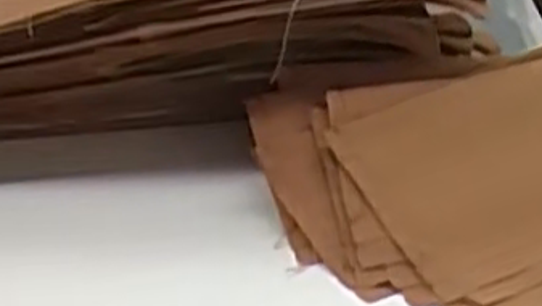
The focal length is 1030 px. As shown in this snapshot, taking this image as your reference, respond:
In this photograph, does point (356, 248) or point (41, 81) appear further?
point (41, 81)

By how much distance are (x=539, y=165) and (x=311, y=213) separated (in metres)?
0.111

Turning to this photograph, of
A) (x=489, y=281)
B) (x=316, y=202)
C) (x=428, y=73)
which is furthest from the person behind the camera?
(x=428, y=73)

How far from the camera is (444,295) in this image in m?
0.440

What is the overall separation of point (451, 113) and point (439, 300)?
0.104 m

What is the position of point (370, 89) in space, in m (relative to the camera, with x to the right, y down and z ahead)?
(0.051, -0.032, 0.527)

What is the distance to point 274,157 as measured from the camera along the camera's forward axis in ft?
1.669

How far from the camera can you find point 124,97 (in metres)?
0.569

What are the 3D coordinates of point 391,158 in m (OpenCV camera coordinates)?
(0.057, 0.003, 0.490)

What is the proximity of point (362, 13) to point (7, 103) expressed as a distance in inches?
7.49

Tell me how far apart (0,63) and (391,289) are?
22.0cm

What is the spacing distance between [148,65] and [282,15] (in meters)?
0.074

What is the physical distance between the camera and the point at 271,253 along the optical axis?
48.2cm

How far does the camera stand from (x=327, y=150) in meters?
0.501

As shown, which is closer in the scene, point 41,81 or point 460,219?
point 460,219

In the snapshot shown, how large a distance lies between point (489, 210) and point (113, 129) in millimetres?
233

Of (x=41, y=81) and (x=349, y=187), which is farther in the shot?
(x=41, y=81)

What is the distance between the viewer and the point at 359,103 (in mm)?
518

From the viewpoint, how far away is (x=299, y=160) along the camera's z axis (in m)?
0.511

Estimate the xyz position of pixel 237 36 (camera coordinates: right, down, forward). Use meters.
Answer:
(-0.018, -0.061, 0.545)

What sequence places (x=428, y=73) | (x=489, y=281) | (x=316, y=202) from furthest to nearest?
(x=428, y=73), (x=316, y=202), (x=489, y=281)

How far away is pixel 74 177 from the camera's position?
1.814ft

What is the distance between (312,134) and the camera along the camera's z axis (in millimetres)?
519
